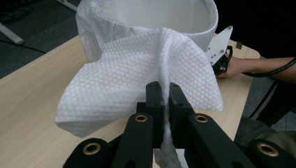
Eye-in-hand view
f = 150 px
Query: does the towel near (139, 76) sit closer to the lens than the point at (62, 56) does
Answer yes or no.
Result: yes
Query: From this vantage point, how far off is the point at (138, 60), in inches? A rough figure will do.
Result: 6 inches
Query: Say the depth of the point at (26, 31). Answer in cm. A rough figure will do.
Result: 154 centimeters
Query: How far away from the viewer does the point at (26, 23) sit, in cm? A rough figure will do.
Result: 162 centimeters
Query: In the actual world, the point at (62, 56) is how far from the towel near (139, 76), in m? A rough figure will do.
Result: 0.45 meters
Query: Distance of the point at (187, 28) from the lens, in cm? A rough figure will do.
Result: 34 centimeters
